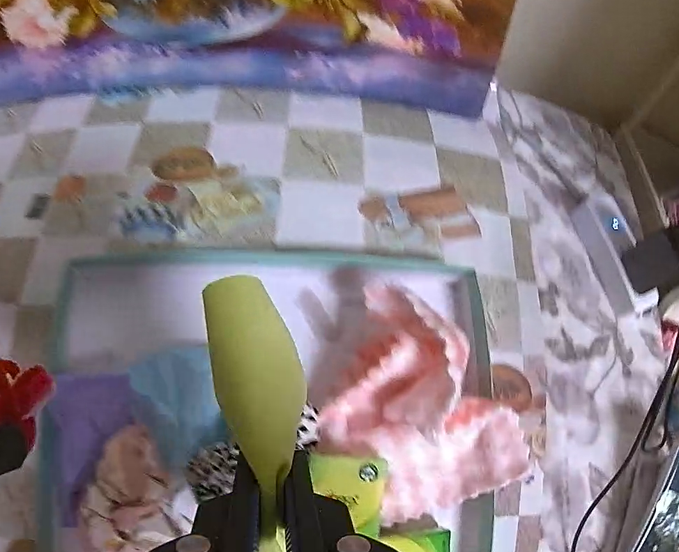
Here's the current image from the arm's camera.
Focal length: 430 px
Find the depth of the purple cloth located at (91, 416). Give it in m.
0.22 m
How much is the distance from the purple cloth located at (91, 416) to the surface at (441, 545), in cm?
24 cm
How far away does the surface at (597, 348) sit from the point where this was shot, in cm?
33 cm
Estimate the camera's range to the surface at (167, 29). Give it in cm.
33 cm
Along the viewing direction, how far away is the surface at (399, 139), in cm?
38 cm
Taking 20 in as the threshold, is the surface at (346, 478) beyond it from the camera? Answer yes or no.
no
